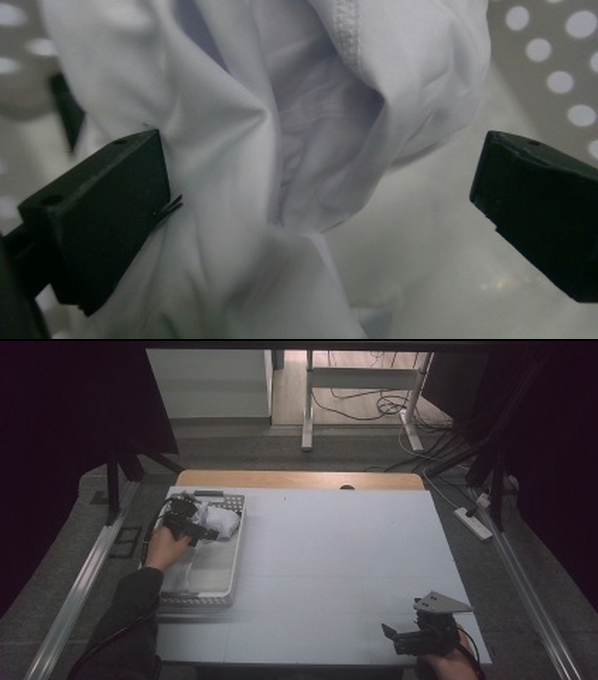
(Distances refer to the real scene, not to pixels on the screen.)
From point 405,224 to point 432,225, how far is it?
0.012 meters

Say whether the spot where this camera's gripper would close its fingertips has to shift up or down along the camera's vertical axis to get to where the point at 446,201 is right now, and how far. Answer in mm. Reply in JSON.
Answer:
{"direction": "down", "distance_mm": 18}

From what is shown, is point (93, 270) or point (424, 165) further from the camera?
point (424, 165)

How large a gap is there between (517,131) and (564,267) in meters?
0.088

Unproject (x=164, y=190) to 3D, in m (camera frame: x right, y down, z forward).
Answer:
(-0.038, 0.006, 0.087)

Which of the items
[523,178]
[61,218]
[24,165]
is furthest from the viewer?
[24,165]

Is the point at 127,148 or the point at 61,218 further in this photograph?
the point at 127,148

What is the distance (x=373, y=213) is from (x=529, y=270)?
0.235 ft

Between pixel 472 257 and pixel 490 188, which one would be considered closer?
pixel 490 188

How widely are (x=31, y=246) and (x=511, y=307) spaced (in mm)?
158

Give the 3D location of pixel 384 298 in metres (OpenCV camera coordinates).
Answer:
(0.033, 0.051, 0.120)

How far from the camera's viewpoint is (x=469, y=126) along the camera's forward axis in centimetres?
13.4

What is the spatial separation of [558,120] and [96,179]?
16.1cm

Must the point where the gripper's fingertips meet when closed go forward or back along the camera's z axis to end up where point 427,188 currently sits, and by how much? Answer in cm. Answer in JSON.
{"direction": "forward", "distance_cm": 2.0}

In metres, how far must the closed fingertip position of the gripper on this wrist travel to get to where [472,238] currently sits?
0.077

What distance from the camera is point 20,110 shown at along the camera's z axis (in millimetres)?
114

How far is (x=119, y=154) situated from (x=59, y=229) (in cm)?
2.3

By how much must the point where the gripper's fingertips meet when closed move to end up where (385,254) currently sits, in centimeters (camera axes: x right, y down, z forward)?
(3.0, 3.9, 1.5)

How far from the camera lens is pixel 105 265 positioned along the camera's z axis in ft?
0.208

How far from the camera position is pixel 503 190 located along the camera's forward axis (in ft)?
0.255

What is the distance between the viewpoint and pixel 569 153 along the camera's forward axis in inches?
4.97

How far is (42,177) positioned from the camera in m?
0.114

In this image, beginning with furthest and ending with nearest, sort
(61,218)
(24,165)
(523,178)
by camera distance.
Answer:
(24,165) → (523,178) → (61,218)

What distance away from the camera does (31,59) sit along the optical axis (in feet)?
0.335

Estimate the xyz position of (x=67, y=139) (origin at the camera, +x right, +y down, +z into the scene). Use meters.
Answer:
(-0.089, -0.012, 0.116)

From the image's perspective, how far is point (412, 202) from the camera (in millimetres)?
126

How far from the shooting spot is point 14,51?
0.095 meters
